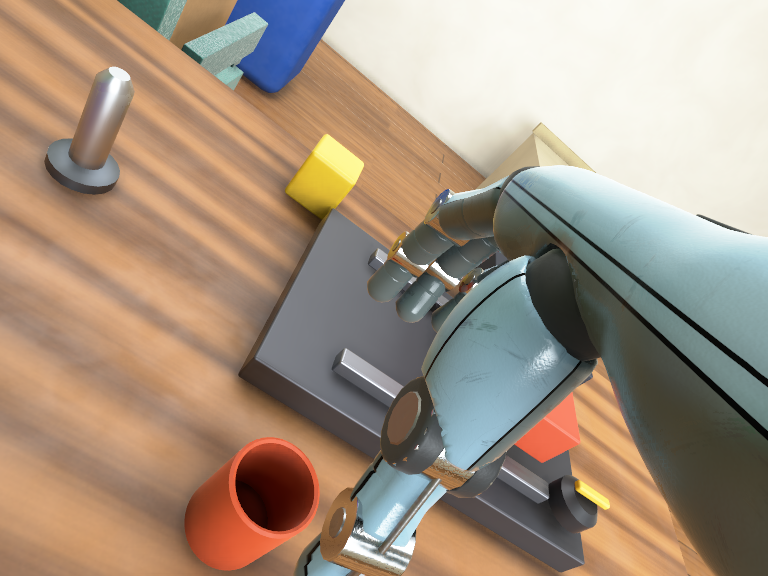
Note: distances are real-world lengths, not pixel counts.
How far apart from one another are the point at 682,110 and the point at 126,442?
3.28 metres

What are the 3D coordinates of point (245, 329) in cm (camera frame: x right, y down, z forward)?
(-9.7, 2.9, 36.0)

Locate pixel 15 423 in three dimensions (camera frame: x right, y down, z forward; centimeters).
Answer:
(-17.2, 6.3, 24.2)

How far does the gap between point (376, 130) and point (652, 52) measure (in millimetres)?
1496

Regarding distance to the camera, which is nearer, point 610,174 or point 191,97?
point 191,97

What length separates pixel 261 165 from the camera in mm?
490

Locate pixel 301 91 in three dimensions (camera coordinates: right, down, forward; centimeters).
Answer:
(-37.7, -89.7, 235.8)

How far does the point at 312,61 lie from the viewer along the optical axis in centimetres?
264.2

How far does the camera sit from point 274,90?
6.917 ft

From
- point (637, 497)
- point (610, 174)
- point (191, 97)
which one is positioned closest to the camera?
point (191, 97)

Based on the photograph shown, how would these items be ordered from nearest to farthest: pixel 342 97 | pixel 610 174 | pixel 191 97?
pixel 191 97, pixel 342 97, pixel 610 174

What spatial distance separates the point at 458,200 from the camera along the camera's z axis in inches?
7.30

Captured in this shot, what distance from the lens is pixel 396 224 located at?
1.918 ft

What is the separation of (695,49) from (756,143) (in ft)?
2.18

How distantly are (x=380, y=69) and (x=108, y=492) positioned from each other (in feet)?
9.94

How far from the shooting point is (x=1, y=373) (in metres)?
0.25

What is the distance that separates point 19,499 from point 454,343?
223 millimetres

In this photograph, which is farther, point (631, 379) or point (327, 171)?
point (327, 171)

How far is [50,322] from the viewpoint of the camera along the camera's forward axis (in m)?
0.28

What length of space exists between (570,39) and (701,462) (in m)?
3.11

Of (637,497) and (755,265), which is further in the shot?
(637,497)

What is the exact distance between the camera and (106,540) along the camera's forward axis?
236 mm

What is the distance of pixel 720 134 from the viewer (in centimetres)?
286.2
